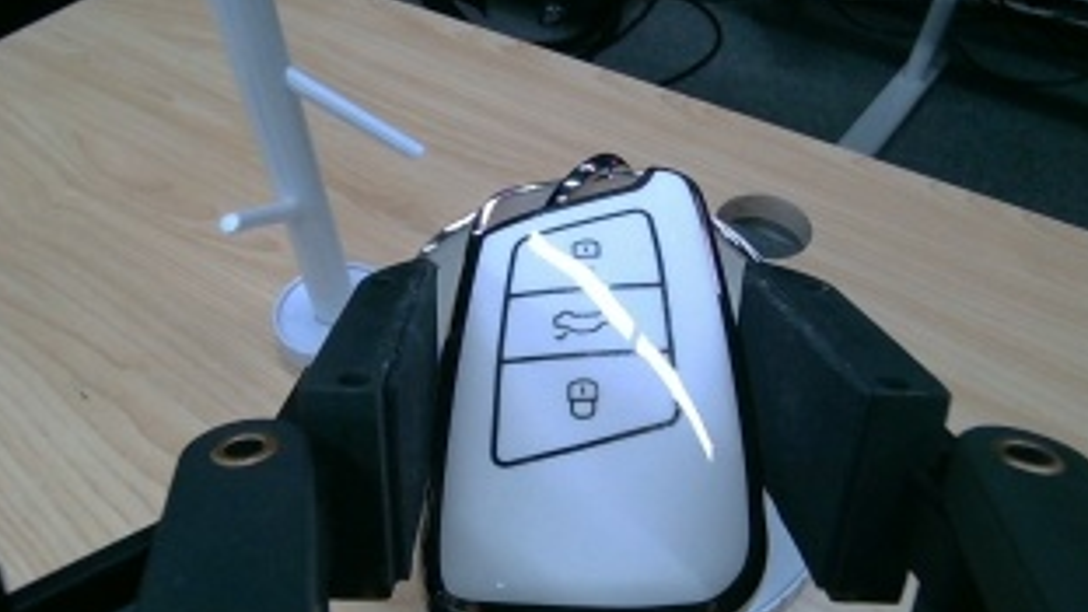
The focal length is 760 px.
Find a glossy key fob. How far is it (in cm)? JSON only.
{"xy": [596, 515], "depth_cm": 8.6}
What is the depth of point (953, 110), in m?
1.531
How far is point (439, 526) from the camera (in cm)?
8.8
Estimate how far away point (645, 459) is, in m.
0.089
